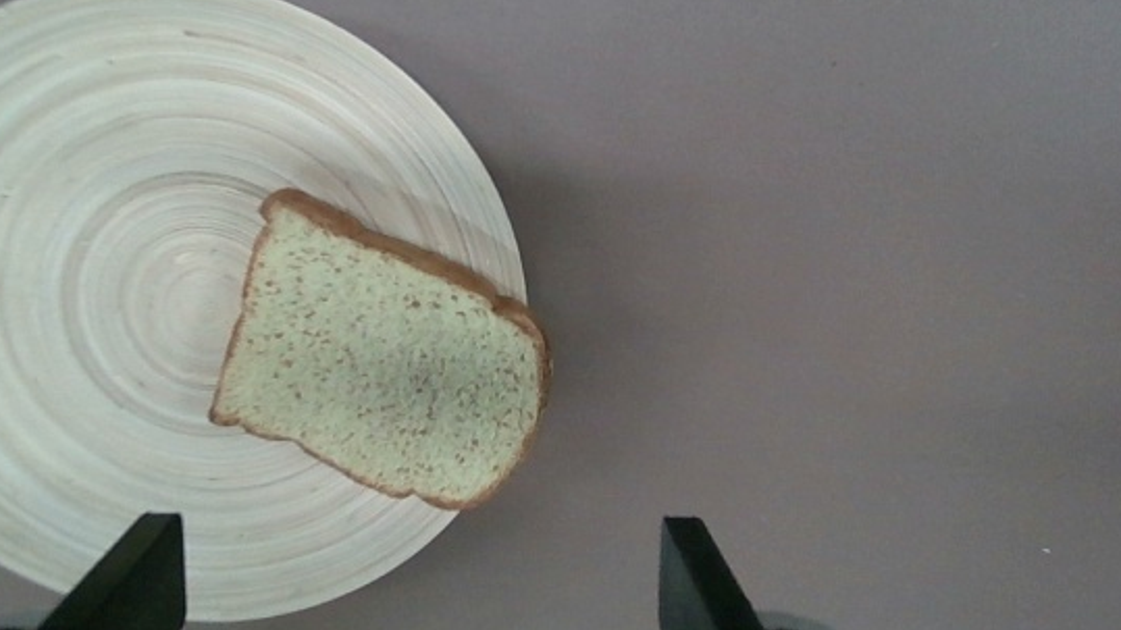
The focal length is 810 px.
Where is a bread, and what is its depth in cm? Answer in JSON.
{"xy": [375, 354], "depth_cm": 34.9}
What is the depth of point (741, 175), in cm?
37.6
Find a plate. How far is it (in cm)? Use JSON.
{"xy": [42, 223], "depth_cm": 36.0}
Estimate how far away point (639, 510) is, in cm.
42.5
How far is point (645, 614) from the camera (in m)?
0.45
